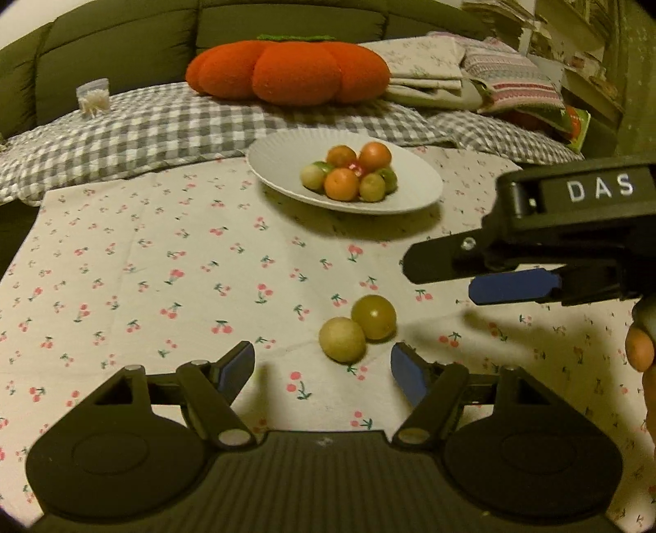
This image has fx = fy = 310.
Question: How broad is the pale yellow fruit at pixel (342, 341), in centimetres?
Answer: 2.7 centimetres

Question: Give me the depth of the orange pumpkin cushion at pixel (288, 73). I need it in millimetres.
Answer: 345 millimetres

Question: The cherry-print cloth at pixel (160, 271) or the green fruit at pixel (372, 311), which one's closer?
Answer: the green fruit

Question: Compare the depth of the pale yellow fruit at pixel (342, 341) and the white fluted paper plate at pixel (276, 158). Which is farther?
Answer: the white fluted paper plate

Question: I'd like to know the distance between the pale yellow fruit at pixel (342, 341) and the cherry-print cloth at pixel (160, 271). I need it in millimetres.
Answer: 160 millimetres

